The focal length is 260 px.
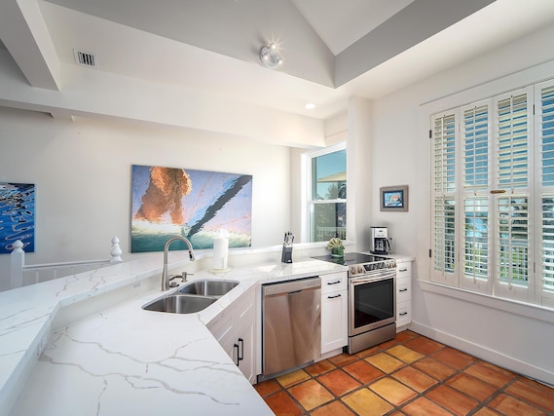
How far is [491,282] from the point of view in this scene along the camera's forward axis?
7.99 feet

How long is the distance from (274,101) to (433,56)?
1769 millimetres

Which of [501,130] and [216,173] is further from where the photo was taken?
[216,173]

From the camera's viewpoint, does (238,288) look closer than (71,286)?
No

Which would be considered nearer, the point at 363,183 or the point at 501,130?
the point at 501,130

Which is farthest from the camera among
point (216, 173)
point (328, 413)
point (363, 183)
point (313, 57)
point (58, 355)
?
point (216, 173)

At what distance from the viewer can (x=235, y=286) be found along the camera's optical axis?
1997 mm

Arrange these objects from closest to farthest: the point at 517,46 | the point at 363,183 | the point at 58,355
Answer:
the point at 58,355 → the point at 517,46 → the point at 363,183

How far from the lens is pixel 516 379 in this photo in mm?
2176

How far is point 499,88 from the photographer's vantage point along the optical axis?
2.39m

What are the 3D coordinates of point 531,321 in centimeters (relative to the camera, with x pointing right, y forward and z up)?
(210, 219, -93)

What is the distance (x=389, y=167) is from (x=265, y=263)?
2001mm

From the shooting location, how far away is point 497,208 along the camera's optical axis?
240 centimetres

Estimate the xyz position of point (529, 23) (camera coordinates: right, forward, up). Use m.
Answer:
(2.00, 2.10, 1.46)

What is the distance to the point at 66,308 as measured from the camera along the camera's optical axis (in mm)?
1223

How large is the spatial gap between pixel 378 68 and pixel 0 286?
4809 millimetres

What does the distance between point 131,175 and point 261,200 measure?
6.74ft

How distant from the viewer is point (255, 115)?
3484mm

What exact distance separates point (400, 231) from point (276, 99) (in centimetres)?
226

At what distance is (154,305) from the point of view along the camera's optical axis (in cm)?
163

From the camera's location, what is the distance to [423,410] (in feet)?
6.04

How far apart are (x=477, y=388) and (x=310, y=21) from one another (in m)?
3.78

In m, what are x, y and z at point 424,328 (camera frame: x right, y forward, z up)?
(1.64, 2.95, -1.35)
